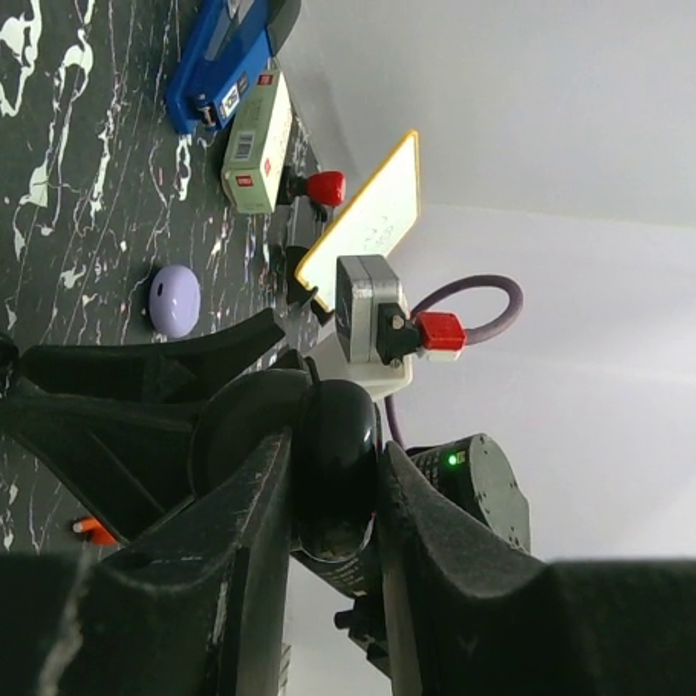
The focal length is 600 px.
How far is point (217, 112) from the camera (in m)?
0.39
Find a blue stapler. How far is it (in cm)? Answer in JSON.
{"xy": [237, 34], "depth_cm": 41.4}
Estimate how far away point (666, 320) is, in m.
0.91
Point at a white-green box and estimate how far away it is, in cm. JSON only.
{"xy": [262, 126], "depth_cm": 48.7}
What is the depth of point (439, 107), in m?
0.72
